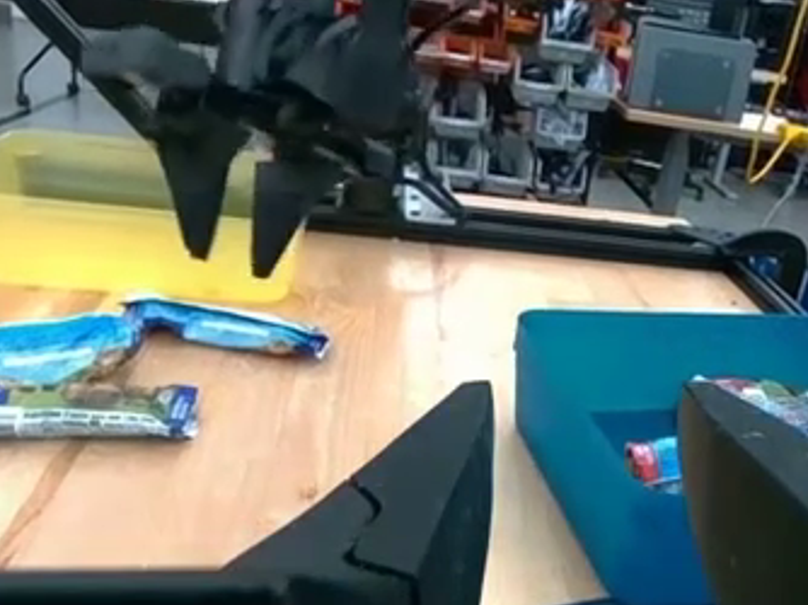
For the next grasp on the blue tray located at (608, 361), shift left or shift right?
right

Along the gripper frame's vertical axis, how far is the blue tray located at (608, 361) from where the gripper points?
down by 17.2 centimeters

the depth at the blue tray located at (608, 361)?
50.3 centimeters

